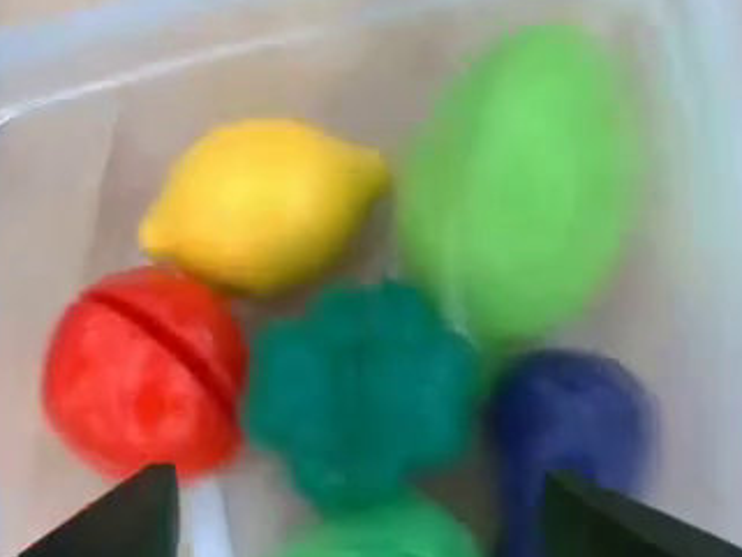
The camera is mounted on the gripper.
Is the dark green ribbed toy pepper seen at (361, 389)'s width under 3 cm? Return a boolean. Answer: false
